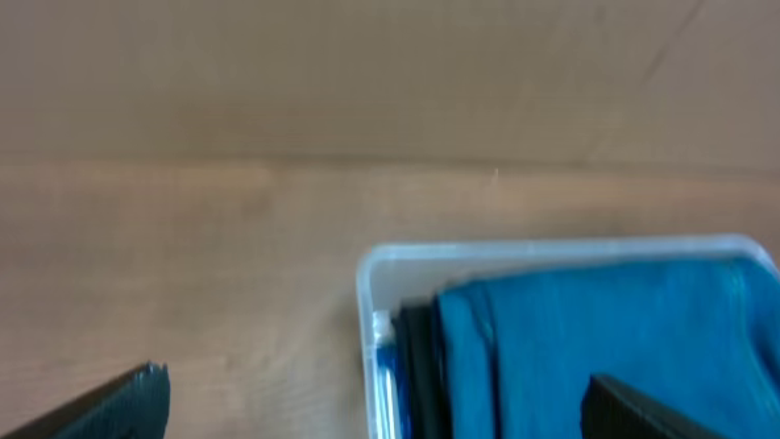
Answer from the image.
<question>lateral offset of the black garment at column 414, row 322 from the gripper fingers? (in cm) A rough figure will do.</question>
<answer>4 centimeters to the right</answer>
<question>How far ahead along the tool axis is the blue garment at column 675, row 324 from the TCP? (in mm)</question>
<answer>225 millimeters</answer>
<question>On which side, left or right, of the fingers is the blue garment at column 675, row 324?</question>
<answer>Right</answer>
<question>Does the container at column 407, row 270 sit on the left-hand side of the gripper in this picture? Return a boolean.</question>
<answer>False</answer>
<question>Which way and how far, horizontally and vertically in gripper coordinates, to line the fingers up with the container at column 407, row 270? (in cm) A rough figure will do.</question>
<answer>3 centimeters to the right; 12 centimeters down</answer>
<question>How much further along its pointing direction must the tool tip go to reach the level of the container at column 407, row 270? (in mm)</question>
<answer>256 millimeters</answer>
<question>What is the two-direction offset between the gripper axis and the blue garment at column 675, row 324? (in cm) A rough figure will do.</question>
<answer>26 centimeters to the right; 15 centimeters down</answer>
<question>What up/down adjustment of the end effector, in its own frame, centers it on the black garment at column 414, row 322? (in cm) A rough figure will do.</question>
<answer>16 centimeters down</answer>
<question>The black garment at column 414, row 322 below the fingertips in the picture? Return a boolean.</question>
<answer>False</answer>
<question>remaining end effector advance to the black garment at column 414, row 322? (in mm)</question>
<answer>242 millimeters</answer>
